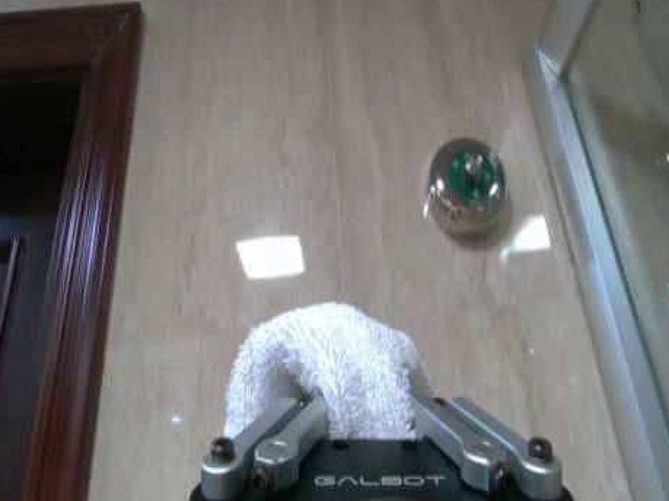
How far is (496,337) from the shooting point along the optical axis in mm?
403

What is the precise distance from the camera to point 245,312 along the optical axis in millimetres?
419

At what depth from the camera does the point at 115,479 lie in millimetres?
379

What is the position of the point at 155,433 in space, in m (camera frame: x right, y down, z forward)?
(-0.144, 0.110, 0.388)

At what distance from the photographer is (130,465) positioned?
0.38 meters

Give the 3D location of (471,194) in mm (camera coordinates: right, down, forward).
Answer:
(120, -37, 413)

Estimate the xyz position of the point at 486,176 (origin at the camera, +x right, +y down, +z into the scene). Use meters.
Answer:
(0.134, -0.049, 0.417)

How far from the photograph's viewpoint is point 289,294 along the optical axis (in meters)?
0.42

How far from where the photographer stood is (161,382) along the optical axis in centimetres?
40.1

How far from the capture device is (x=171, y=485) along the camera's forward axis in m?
0.38

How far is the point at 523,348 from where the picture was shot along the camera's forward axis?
1.310 ft

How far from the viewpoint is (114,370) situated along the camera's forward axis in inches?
15.92
